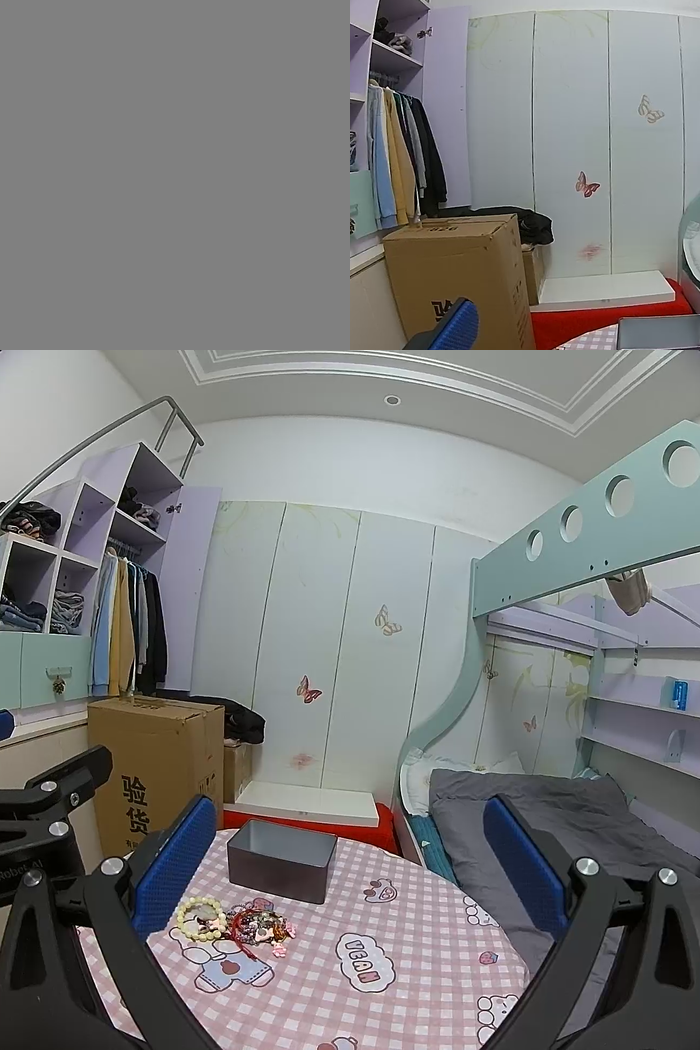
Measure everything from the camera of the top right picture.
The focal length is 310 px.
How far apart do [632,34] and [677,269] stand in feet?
4.324

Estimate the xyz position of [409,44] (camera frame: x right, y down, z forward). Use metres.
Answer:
(-0.663, -0.707, 1.523)

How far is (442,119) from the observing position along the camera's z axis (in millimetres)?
1584

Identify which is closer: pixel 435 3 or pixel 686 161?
pixel 686 161

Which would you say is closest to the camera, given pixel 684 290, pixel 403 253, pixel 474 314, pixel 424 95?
pixel 474 314

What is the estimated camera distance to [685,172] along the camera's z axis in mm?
1455

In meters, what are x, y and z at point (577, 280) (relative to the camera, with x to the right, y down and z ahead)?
(0.258, 0.544, 1.528)

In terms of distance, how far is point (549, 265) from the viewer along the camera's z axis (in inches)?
63.34

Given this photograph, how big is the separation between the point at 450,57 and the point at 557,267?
1266mm

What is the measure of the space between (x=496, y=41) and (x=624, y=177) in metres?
1.013

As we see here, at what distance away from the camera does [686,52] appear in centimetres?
142.1

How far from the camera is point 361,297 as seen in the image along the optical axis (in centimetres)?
85.4

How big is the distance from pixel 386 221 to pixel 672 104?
4.704ft

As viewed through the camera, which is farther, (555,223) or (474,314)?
(555,223)

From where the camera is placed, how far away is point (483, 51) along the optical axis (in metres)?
1.613

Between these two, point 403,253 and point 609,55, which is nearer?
point 403,253

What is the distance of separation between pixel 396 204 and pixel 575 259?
950 millimetres

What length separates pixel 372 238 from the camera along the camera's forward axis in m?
1.092

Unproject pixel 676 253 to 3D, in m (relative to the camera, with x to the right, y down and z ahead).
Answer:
(0.804, 0.420, 1.485)

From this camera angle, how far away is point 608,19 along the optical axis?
1.493 metres

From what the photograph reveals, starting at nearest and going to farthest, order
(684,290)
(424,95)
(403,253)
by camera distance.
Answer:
(403,253)
(684,290)
(424,95)

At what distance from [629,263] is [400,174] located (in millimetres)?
1215

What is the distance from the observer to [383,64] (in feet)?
4.534
